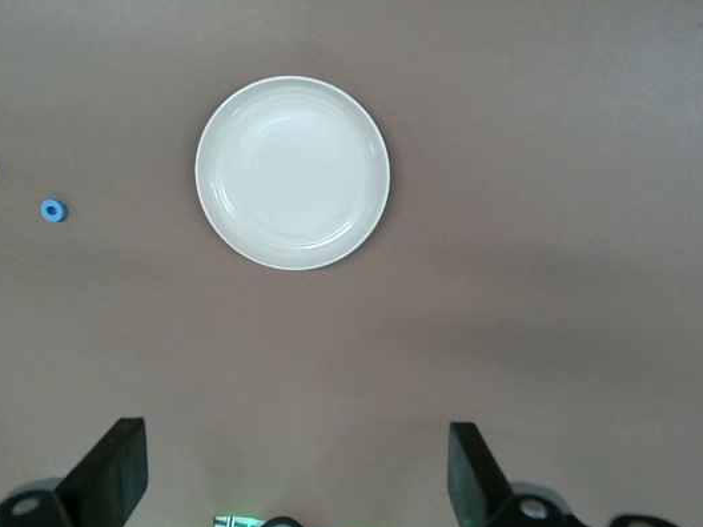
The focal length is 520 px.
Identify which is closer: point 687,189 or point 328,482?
point 687,189

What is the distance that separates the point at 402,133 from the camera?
532 mm

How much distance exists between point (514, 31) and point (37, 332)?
2.069 feet

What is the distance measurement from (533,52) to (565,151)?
105mm

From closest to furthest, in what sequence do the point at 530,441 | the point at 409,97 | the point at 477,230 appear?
the point at 409,97 < the point at 477,230 < the point at 530,441

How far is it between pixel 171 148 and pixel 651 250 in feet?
1.744

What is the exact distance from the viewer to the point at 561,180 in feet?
1.787

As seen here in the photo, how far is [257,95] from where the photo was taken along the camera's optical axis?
50.7cm

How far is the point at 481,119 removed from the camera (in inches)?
20.73

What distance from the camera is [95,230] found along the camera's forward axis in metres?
0.568

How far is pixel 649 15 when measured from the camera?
0.495m

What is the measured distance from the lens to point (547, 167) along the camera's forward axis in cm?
54.1

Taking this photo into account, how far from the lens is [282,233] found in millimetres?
562

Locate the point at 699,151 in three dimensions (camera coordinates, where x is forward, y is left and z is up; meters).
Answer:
(0.534, -0.359, 0.116)

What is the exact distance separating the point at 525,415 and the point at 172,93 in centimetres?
54.5

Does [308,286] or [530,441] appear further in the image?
[530,441]

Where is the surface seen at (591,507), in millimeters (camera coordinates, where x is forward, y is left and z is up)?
(669, -305, -310)

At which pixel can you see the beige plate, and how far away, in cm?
(294, 172), 54.1 cm
